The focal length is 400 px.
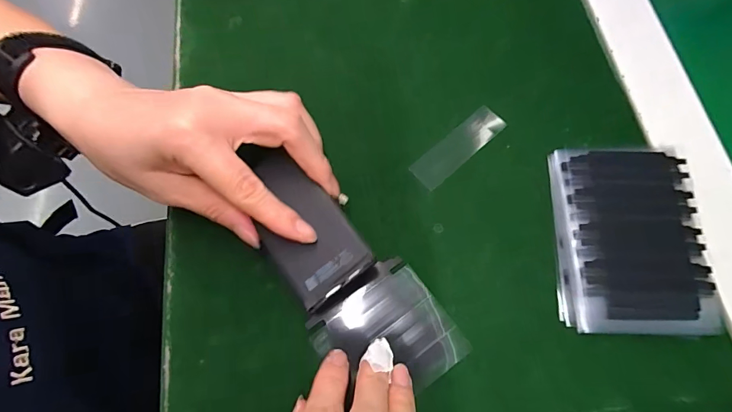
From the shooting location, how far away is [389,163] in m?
0.250

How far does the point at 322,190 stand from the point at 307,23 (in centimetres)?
14.7

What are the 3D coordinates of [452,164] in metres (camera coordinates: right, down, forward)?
(0.054, -0.026, 0.251)

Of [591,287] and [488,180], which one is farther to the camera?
[488,180]

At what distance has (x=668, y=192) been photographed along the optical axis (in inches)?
8.93

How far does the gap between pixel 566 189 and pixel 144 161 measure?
23.1 centimetres

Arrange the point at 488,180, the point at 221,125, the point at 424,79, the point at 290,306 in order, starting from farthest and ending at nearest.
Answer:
the point at 424,79 → the point at 488,180 → the point at 290,306 → the point at 221,125

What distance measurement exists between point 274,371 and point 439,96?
0.200 metres

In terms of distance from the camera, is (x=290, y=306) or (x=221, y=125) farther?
(x=290, y=306)

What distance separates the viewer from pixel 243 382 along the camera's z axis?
21.2cm

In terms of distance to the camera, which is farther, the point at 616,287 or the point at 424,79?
the point at 424,79

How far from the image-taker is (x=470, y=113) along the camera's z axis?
0.862 feet

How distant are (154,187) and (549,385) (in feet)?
0.757

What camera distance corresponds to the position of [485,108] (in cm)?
26.1

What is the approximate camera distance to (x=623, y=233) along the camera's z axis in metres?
0.218

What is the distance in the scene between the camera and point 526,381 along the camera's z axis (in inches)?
8.13

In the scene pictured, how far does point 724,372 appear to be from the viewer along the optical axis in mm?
201

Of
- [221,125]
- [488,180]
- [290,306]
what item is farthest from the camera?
[488,180]

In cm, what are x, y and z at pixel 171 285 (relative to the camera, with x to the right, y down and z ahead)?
(-11.2, 4.6, 23.0)

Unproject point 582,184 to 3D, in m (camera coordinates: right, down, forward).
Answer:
(0.126, -0.012, 0.231)

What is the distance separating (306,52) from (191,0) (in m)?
0.106

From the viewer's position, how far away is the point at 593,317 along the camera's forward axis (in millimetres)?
207

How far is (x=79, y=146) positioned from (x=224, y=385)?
0.148 metres
